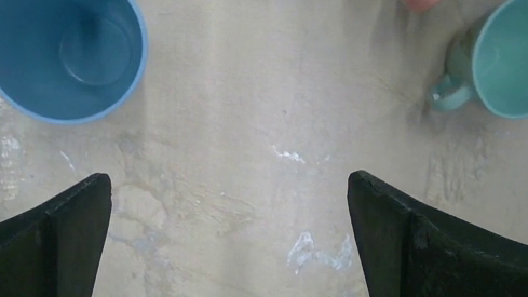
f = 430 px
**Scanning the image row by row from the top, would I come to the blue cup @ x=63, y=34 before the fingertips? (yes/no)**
Yes.

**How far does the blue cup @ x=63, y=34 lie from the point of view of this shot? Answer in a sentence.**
From the lens, the blue cup @ x=63, y=34 is about 294 millimetres away.

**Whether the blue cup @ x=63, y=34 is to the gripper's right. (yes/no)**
no

